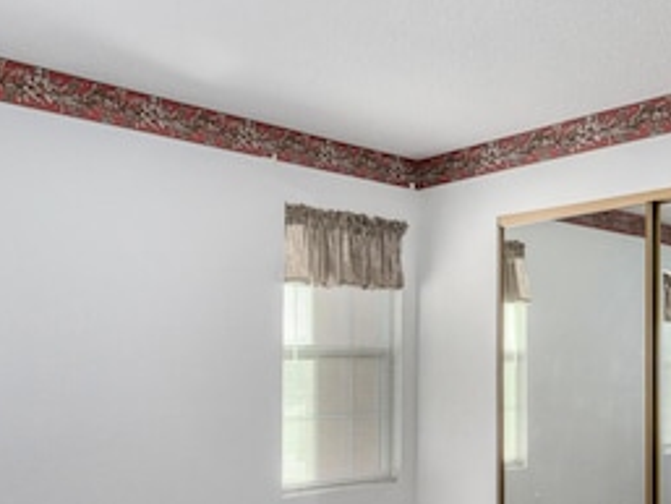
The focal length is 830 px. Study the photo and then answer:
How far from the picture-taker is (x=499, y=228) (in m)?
4.86

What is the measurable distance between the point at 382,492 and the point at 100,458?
75.7 inches

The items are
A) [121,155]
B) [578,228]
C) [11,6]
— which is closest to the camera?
[11,6]

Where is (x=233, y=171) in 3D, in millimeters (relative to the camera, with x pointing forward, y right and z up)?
(4307, -536, 401)

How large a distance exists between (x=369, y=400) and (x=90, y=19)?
107 inches

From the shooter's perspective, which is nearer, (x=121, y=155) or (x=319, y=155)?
(x=121, y=155)

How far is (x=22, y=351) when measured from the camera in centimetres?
334

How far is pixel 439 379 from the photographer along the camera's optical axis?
16.4 feet

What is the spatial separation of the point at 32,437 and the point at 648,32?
2.93 metres

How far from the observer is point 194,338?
158 inches

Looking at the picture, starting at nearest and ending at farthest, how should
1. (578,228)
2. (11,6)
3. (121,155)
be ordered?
1. (11,6)
2. (121,155)
3. (578,228)

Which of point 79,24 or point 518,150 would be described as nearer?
point 79,24

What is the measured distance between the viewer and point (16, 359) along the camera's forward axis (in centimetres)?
332

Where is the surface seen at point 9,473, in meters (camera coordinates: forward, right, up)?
(3.23, -1.36, -0.92)

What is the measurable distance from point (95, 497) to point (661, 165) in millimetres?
3076

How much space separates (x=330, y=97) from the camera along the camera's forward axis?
4.12m

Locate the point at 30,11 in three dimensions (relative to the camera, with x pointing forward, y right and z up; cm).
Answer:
(303, -112, 86)

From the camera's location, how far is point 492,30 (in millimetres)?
3384

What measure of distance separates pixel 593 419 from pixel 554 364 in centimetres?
35

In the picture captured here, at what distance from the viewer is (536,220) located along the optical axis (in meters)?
4.71

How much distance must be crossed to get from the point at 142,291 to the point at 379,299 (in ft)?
5.53

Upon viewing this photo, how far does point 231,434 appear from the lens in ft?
13.4

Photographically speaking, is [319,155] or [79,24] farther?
[319,155]
